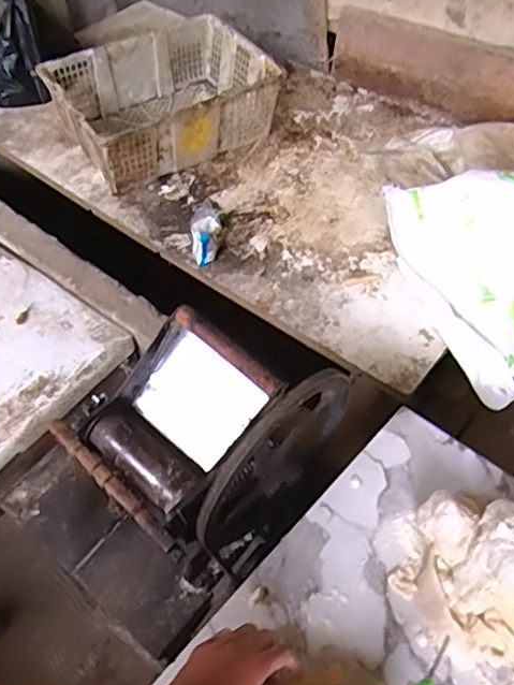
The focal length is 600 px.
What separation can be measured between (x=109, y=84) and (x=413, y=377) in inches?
39.50

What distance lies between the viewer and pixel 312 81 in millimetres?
1626

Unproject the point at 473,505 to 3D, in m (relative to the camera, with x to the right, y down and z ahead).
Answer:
(0.238, 0.179, 0.675)

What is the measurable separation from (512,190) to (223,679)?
3.033 feet

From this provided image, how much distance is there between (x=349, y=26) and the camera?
1553mm

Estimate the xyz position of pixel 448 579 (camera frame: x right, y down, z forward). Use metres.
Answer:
(0.192, 0.239, 0.613)

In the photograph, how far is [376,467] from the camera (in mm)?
723

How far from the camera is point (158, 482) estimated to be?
0.689m

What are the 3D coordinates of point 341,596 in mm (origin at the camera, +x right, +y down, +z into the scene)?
(88, 265, 628)

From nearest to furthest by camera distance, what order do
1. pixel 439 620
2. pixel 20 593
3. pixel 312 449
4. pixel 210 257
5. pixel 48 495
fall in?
pixel 439 620 → pixel 312 449 → pixel 48 495 → pixel 210 257 → pixel 20 593

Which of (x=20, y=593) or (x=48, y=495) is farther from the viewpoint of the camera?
(x=20, y=593)

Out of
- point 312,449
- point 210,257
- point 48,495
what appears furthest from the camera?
point 210,257

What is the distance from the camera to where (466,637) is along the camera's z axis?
588mm

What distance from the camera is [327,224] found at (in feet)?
4.265

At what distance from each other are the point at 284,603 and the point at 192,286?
3.260 feet

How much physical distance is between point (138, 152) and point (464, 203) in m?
0.656

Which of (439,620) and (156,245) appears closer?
(439,620)

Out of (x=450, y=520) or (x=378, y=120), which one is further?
(x=378, y=120)

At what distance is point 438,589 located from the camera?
0.614 metres

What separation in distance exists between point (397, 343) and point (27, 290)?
0.726 m

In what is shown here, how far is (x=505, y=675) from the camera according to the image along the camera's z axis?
58.5 centimetres

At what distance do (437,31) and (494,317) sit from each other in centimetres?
77.7

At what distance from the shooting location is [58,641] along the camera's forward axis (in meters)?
1.390
